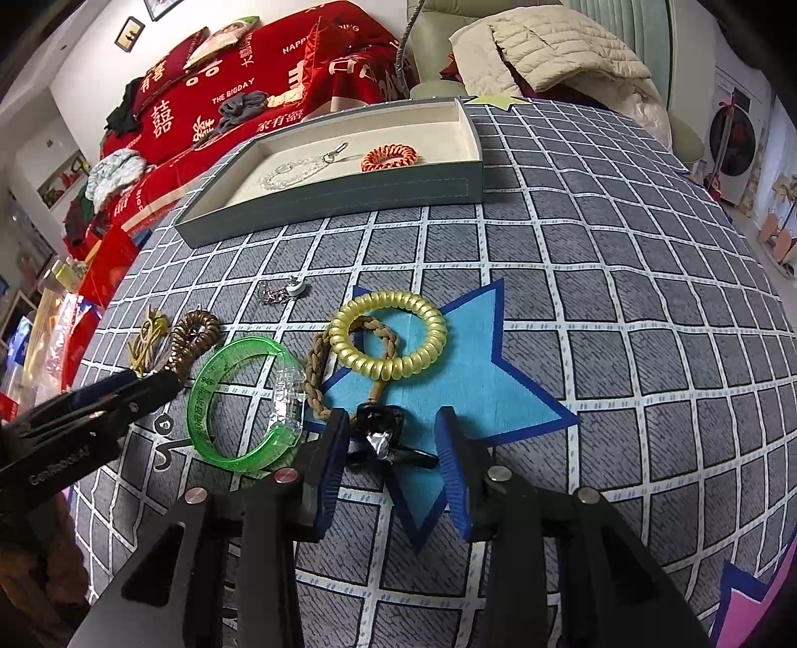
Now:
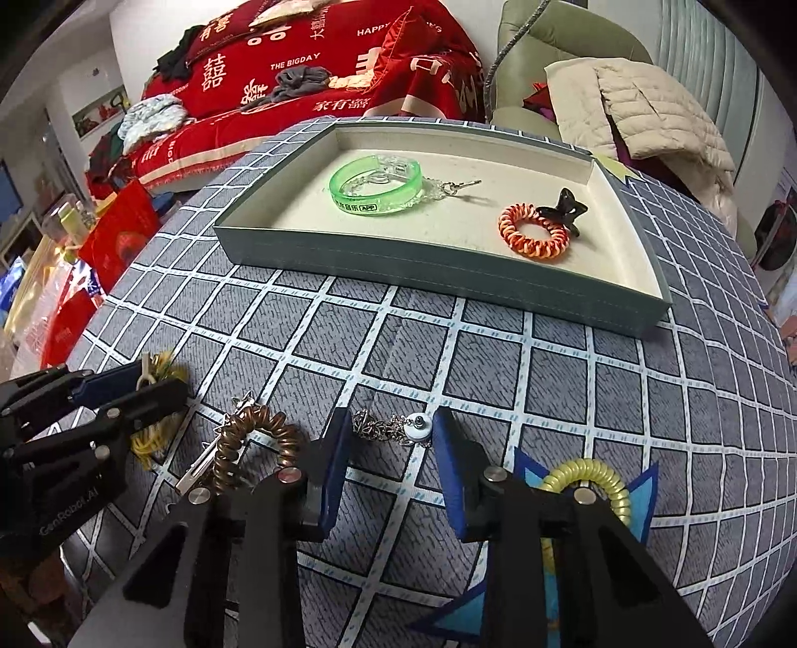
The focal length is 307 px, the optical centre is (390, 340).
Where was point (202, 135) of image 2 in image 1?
[164, 178]
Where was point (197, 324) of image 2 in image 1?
[172, 289]
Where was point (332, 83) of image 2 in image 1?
[271, 103]
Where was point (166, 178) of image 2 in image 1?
[141, 225]
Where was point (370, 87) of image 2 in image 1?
[302, 99]
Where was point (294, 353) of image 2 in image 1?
[227, 278]
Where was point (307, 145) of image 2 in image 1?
[235, 158]
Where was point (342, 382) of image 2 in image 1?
[253, 282]
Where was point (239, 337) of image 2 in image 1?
[197, 283]
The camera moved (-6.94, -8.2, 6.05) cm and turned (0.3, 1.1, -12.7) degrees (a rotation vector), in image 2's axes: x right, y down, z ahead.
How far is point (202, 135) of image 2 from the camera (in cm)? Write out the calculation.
Same point in image 1: (164, 178)
Lens distortion: too large to triangulate
Estimated depth ~ 97.7 cm
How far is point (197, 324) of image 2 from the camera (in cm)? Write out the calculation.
Same point in image 1: (172, 289)
Lens distortion: too large to triangulate
Estimated depth ~ 17.0 cm
